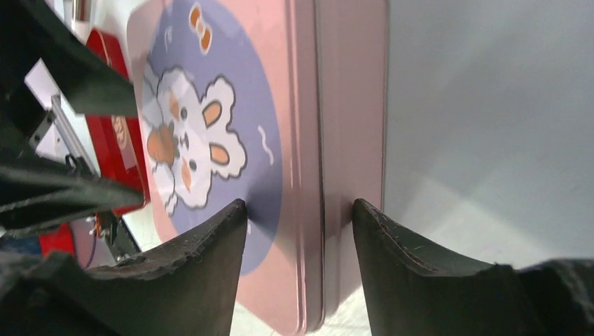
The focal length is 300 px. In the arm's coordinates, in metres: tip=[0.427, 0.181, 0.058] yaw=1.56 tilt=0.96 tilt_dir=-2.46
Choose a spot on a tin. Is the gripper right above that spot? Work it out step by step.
Tin: at (329, 105)
Going straight down, the gripper lands at: (298, 204)
Error right in the picture: about 0.021 m
Error up in the picture: about 0.047 m
Picture right, in the arm's axes = (cos(yaw), sin(yaw)) = (cos(1.56), sin(1.56)) = (0.011, 1.000)
Picture up, in the arm's axes = (-sin(yaw), cos(yaw)) = (-1.000, 0.011)
Move = error right * picture right + error up * picture up = 0.021 * (0.011, 1.000) + 0.047 * (-1.000, 0.011) = (-0.047, 0.022) m
Target = tip + move = (0.427, 0.181) + (-0.047, 0.022) = (0.380, 0.203) m
Distance to move = sqrt((-0.047)^2 + 0.022^2) = 0.052 m
Lined up (within 0.02 m)? 0.052 >= 0.02, so no
